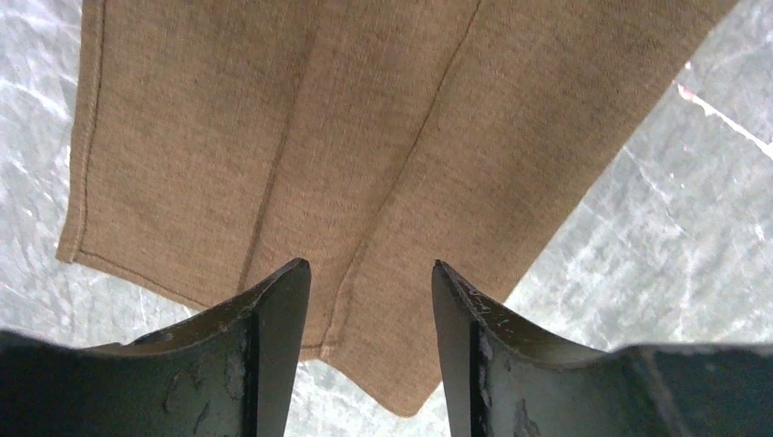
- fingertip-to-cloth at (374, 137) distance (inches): 3
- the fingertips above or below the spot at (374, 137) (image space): below
